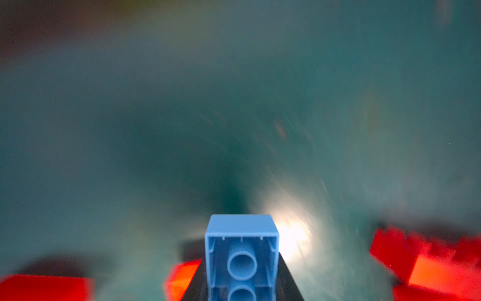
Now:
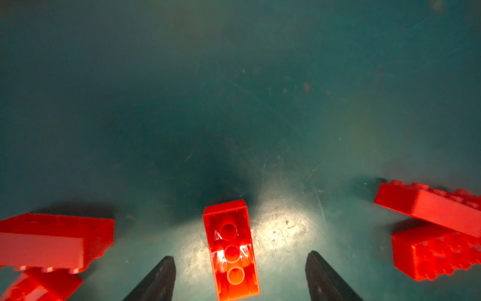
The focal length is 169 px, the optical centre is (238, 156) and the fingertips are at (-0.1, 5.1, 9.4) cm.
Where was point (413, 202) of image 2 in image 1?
[412, 267]
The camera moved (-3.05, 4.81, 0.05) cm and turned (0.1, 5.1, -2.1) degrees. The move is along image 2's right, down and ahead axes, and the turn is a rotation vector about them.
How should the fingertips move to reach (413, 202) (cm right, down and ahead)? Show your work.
In image 1: (412, 267)
Lens distortion: small
Corrected for the turn = (412, 267) rotated by (-0.1, -5.1, 2.1) degrees = (380, 264)
Shift in y = 264 - 202 = 62 px
Pixels from centre = 264 - 156 = 108 px
Depth = (focal length * move down - pixels from centre * move ahead) / shift = (169 * 4.81 - 108 * 0.05) / 62 = (812.89 - 5.4) / 62 = 807.49 / 62 = 13.0 cm
Right of the camera ~ 13.6 cm
Down from the camera ~ 3.2 cm
From the fingertips = (right, down, depth) - fingertips = (13.6, 3.2, 13.0) - (-0.1, 5.1, 9.4) = (13.7, -1.9, 3.6) cm
Between the fingers? no
